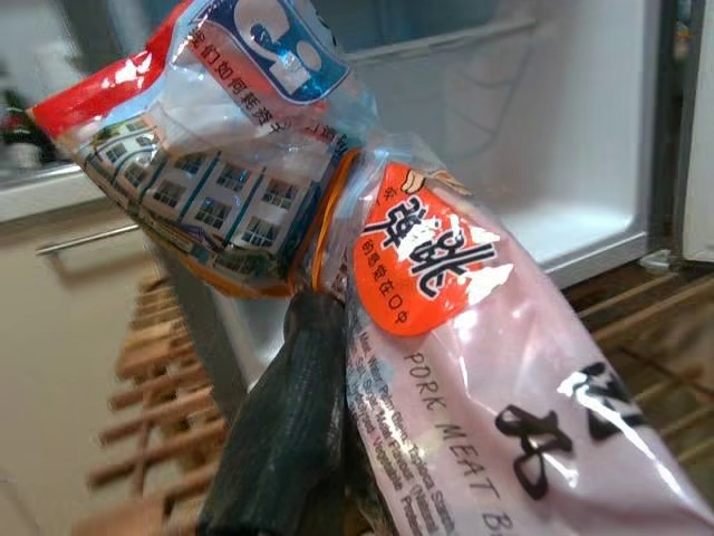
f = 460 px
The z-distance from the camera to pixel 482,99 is 0.511 m.
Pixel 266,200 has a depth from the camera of 0.084 m.
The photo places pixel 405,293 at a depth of 0.063 m.
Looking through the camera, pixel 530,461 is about 0.063 m away.
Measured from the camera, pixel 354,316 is 0.069 m away.
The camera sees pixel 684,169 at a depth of 0.353 m.
